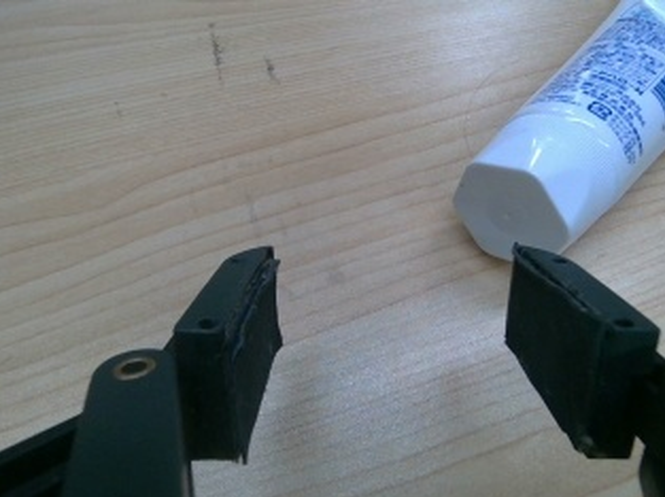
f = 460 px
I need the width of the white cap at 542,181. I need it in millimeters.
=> 44 mm
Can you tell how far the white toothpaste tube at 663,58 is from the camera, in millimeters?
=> 149 mm
